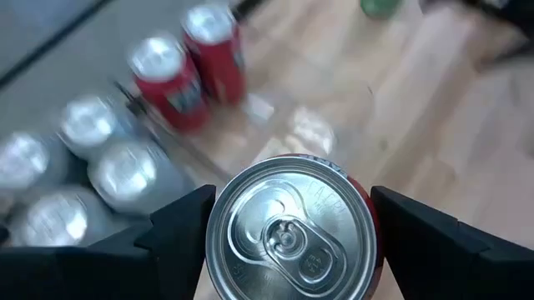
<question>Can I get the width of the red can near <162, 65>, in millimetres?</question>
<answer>About 60 mm.</answer>
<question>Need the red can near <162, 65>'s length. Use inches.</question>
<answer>Approximately 4.8 in.</answer>
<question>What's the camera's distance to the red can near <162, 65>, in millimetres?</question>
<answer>Maybe 268 mm.</answer>
